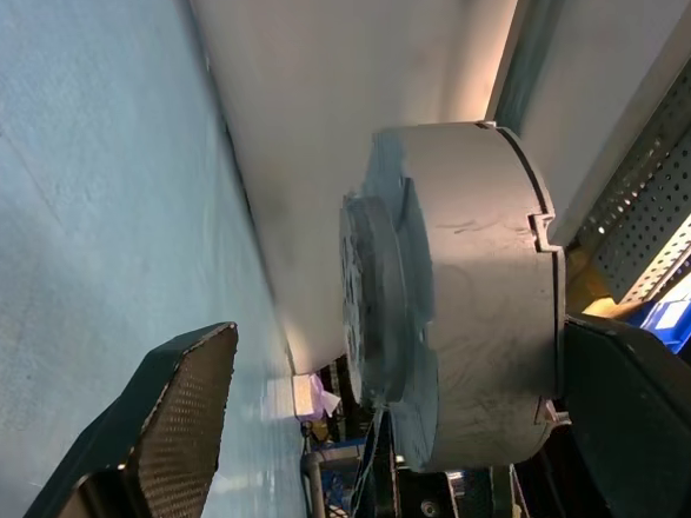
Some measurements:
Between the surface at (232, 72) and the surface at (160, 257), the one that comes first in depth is the surface at (160, 257).
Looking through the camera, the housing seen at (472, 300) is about 8 centimeters away.
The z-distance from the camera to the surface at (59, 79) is 20 centimeters.
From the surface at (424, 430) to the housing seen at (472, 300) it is 3 centimeters.
